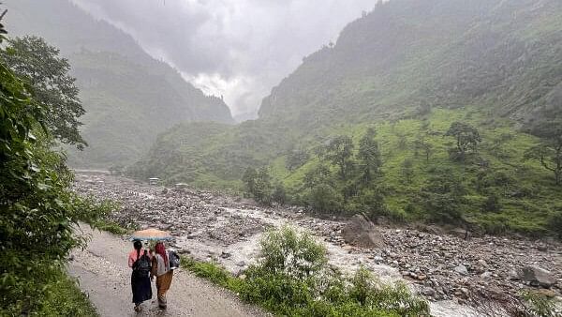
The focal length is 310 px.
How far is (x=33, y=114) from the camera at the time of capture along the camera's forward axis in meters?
4.71

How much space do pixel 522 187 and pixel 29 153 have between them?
52.5 m

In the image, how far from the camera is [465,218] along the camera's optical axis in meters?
37.3

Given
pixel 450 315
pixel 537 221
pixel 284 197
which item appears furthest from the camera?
pixel 284 197

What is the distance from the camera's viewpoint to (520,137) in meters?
61.0

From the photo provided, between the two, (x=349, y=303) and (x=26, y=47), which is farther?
(x=26, y=47)

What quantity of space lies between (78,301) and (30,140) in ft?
28.2

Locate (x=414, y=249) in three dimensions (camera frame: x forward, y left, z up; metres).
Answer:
(28.84, -12.51, -8.47)

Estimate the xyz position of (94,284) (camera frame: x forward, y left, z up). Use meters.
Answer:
(13.48, 8.19, -5.52)

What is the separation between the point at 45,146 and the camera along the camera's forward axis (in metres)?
9.09

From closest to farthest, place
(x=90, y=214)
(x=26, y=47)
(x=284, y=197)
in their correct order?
(x=90, y=214), (x=26, y=47), (x=284, y=197)

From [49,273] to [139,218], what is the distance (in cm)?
2926

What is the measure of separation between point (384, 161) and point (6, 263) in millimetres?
64138

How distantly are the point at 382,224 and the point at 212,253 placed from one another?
24.2m

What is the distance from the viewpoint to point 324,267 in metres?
19.0

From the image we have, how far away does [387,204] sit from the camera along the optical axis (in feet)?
141

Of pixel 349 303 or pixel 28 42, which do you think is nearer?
pixel 349 303

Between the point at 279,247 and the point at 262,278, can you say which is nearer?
the point at 262,278

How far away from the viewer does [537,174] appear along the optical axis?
146ft

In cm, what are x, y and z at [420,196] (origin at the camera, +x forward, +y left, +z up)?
(4403, -1990, -543)

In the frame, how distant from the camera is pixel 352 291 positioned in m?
14.5

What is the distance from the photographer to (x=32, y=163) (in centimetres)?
479

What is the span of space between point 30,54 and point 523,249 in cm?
4768
